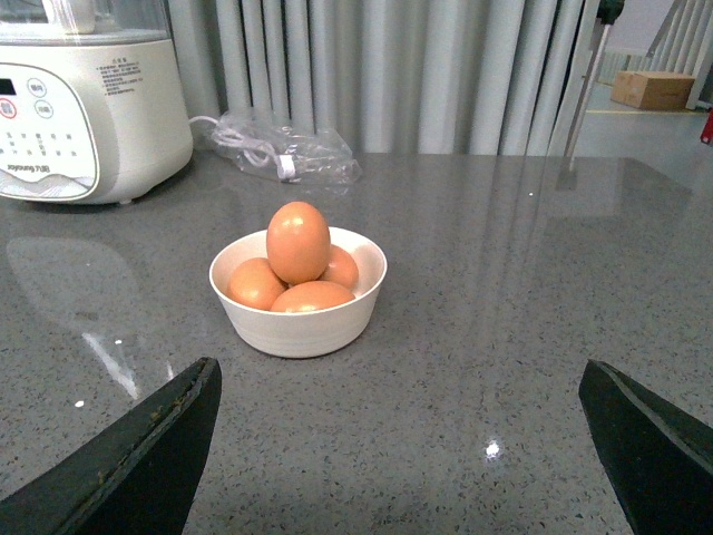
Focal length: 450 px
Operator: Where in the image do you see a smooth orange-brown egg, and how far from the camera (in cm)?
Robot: [298, 241], 28 cm
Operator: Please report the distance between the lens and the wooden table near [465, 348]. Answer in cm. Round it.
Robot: no wooden table in this image
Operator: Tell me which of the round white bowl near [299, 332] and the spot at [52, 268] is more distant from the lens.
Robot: the spot at [52, 268]
